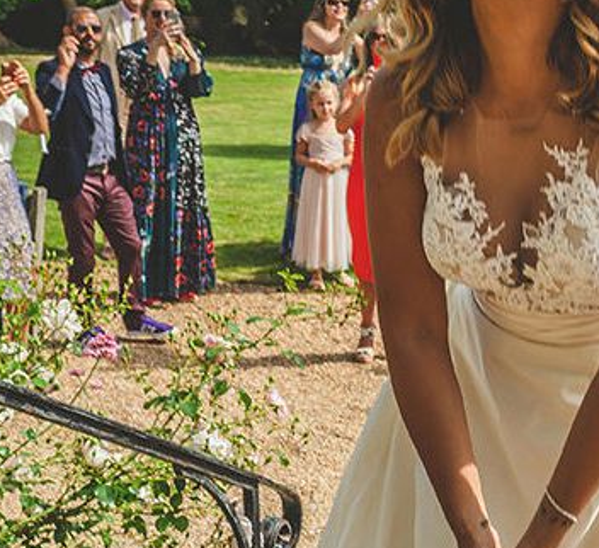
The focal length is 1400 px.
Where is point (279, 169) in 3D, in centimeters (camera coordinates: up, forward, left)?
(112, 1488, 21)

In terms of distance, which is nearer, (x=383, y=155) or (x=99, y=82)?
(x=383, y=155)

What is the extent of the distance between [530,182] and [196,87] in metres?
7.08

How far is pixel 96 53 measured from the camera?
28.4ft

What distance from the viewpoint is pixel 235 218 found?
40.2 ft

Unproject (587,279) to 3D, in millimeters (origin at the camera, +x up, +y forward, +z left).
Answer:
(-10, 2346, -485)

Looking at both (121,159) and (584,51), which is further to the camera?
(121,159)

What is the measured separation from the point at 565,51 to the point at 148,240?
7088mm

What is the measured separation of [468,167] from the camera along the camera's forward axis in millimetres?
2438

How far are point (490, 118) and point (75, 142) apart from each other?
6.12 metres

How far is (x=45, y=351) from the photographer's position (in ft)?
14.1

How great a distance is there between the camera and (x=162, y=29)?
352 inches

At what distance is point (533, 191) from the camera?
2.37 metres

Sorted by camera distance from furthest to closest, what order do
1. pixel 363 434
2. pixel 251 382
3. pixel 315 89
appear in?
pixel 315 89
pixel 251 382
pixel 363 434

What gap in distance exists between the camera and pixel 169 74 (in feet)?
30.3

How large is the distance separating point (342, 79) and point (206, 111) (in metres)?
9.47

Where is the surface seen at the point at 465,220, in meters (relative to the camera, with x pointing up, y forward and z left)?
(0.09, 2.42, -0.29)

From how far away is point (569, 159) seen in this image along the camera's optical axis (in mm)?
2320

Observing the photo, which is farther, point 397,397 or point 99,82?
point 99,82

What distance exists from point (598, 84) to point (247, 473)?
58.4 inches

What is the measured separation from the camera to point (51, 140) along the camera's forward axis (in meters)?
8.38

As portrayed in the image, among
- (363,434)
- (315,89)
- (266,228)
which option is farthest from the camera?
(266,228)

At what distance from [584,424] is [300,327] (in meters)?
6.77
